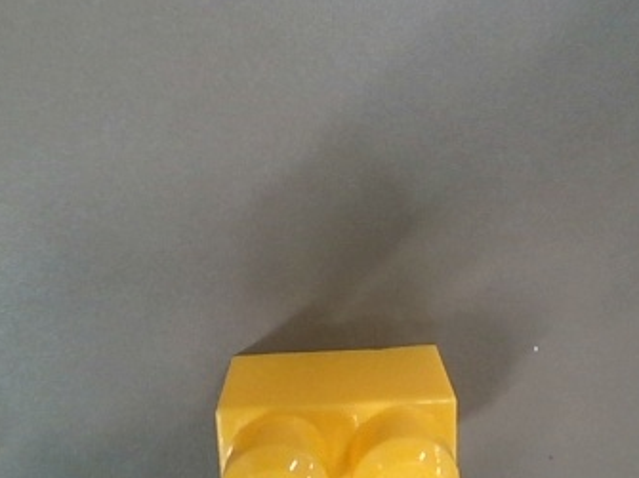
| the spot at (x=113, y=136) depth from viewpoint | 8in |
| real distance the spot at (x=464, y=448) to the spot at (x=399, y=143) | 4in |
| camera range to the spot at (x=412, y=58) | 8in |
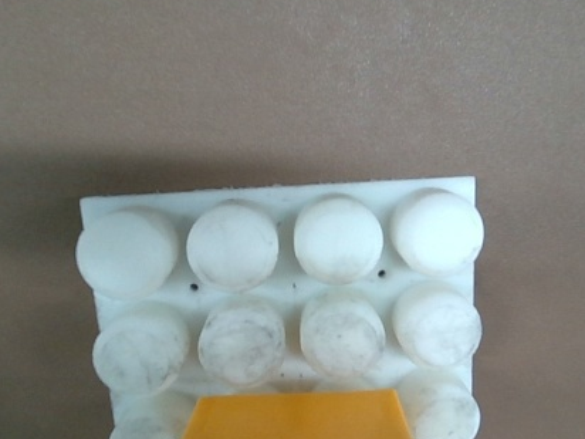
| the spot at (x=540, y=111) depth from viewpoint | 7in |
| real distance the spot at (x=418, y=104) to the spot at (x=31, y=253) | 5in |
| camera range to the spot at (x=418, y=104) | 7in |
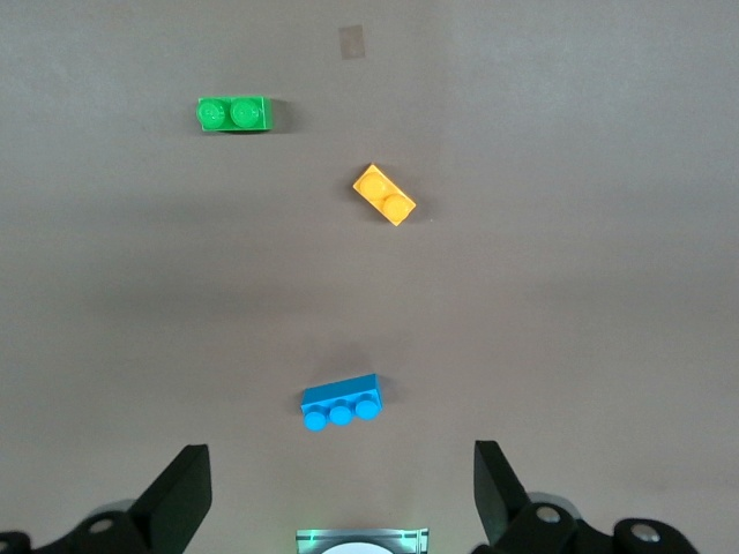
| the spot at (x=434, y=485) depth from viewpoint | 25in |
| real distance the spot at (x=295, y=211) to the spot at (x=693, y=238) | 18in |
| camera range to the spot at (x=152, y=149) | 19in |
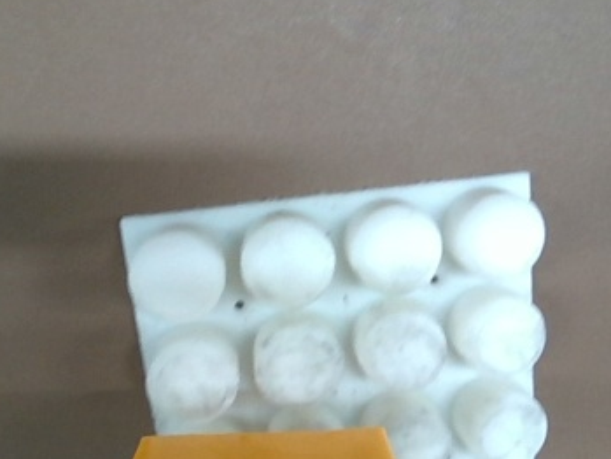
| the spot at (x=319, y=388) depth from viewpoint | 8in |
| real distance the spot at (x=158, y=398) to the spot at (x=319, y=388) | 2in |
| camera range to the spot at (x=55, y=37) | 8in |
